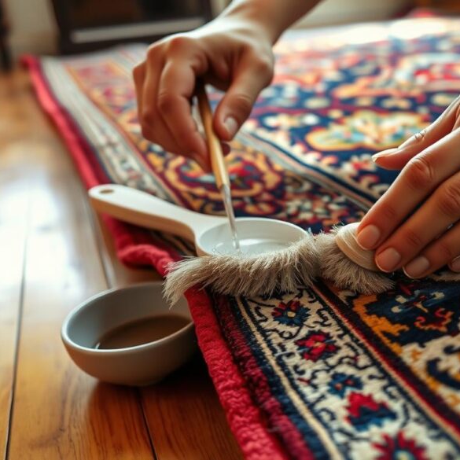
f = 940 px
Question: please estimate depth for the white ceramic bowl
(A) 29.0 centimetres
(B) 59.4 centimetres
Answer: (B) 59.4 centimetres

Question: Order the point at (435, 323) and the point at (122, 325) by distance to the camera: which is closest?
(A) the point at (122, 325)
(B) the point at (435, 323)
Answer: (B) the point at (435, 323)

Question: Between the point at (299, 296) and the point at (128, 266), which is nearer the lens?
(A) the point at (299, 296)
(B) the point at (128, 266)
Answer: (A) the point at (299, 296)

